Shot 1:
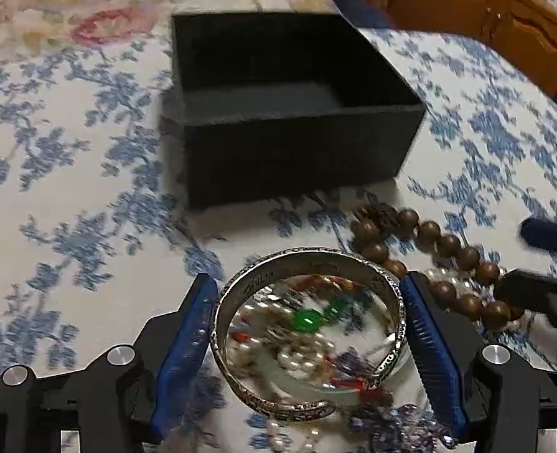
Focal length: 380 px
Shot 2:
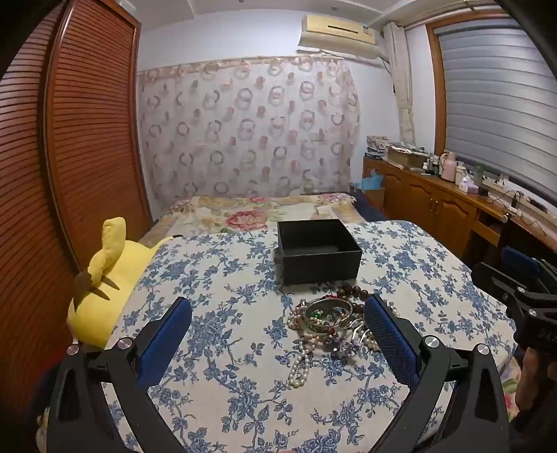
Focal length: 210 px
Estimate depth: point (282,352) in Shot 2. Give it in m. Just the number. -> 0.232
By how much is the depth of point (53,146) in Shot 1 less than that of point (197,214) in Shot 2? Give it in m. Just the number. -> 1.066
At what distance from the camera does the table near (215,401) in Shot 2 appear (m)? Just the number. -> 0.171
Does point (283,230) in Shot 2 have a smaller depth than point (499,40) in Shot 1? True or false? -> True
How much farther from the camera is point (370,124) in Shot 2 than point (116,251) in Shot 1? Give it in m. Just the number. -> 1.852
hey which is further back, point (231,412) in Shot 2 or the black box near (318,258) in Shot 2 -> black box near (318,258) in Shot 2
